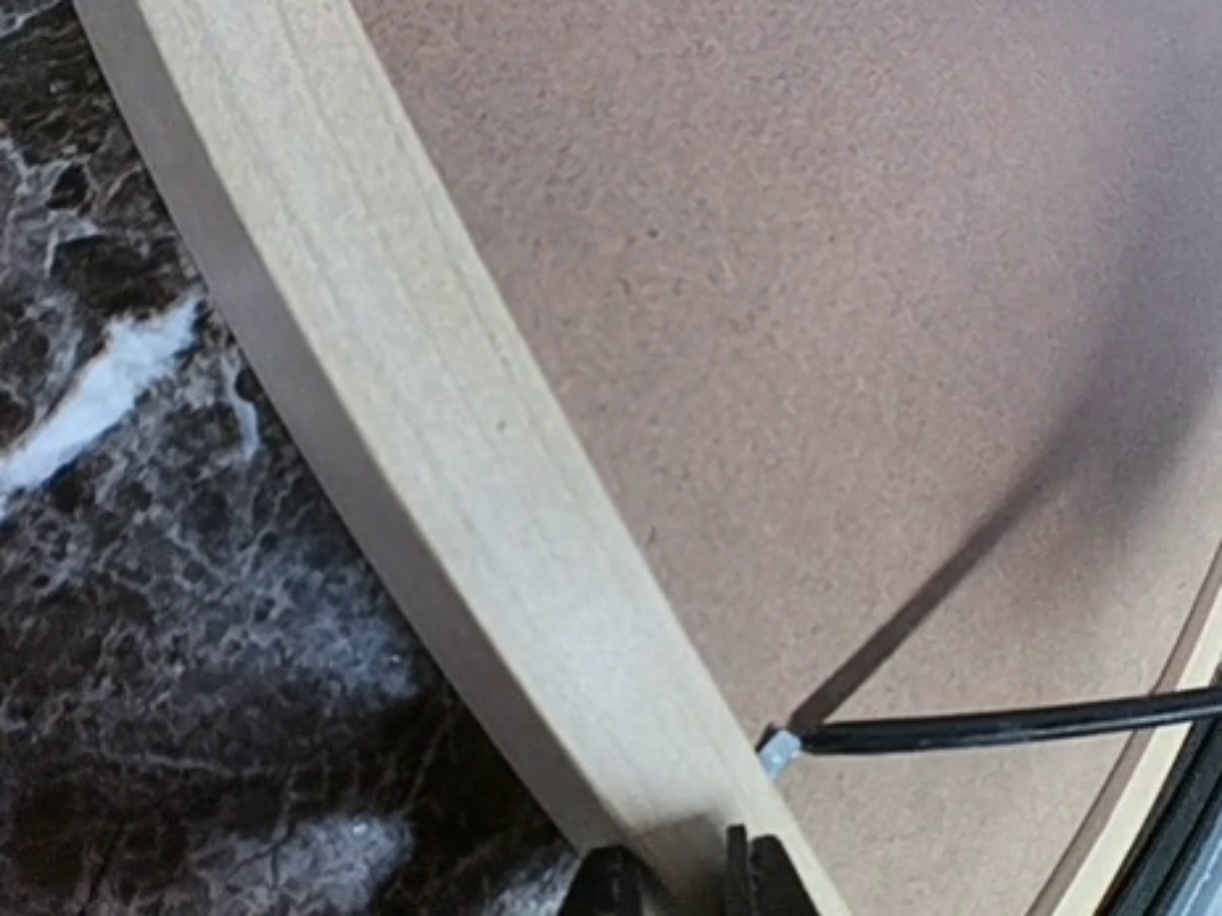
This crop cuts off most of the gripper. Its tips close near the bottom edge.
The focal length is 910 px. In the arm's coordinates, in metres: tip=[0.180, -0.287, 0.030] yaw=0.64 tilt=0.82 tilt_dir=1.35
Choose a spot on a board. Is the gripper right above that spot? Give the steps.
Board: at (819, 328)
Going straight down, the gripper lands at: (685, 876)
Gap right in the image ≈ 0.028 m
Gap up in the image ≈ 0.065 m
Image right, in the arm's axes = (cos(yaw), sin(yaw)) = (cos(0.64), sin(0.64)) = (0.802, 0.597)
Image up, in the arm's axes = (-sin(yaw), cos(yaw)) = (-0.597, 0.802)
Move = gap right * image right + gap up * image up = 0.028 * (0.802, 0.597) + 0.065 * (-0.597, 0.802) = (-0.016, 0.069) m
New position = tip + move = (0.180, -0.287) + (-0.016, 0.069) = (0.164, -0.218) m
Length of the move = sqrt((-0.016)^2 + 0.069^2) = 0.071 m
Lined up (within 0.02 m)? 0.071 >= 0.02, so no
